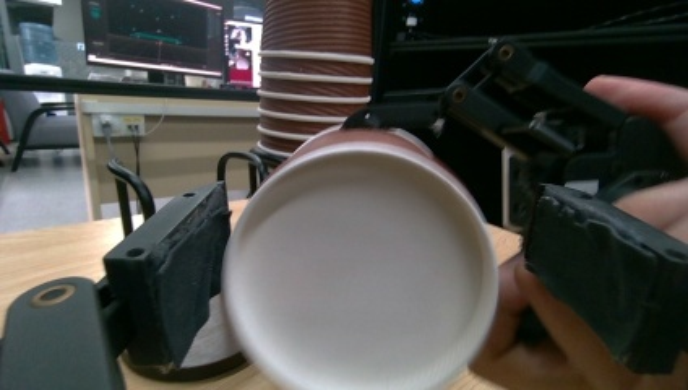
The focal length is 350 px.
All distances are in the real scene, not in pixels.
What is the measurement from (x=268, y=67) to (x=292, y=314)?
0.687 feet

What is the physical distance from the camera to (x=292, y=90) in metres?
0.239

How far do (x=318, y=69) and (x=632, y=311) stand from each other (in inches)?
8.13

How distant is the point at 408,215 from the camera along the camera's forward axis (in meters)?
0.071

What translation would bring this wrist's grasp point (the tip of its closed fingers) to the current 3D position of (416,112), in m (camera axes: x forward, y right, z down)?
(0.011, 0.015, -0.035)

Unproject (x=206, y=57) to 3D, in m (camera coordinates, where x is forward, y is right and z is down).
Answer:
(1.797, -0.696, -0.700)

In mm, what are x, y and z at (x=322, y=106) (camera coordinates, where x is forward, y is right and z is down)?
(241, -14, -60)

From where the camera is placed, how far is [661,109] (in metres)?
0.111

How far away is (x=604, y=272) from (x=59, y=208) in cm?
265.0

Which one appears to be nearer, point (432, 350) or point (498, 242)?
point (432, 350)

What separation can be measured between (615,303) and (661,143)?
0.064m

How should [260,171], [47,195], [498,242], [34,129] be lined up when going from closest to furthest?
[260,171] < [498,242] < [47,195] < [34,129]

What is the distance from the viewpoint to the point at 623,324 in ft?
0.251

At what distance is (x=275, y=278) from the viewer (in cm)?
7.3

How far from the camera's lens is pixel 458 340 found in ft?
0.236

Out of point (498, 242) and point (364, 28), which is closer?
point (364, 28)

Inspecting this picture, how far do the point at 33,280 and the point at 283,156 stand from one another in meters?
0.256

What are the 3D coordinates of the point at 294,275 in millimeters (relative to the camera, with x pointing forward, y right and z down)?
(73, -10, 17)

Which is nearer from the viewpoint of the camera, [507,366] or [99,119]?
[507,366]

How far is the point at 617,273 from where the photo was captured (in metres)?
0.079

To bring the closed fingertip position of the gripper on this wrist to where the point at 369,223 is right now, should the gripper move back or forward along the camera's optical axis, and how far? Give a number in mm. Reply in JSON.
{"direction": "back", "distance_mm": 40}

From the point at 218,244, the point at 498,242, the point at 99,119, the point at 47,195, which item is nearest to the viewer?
the point at 218,244

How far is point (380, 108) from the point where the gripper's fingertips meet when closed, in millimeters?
41

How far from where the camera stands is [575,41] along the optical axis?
3.342ft

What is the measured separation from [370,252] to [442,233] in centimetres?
1.5

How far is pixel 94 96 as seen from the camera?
1.229 metres

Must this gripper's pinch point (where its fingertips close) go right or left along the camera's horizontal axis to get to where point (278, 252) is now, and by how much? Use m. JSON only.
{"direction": "left", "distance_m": 0.024}
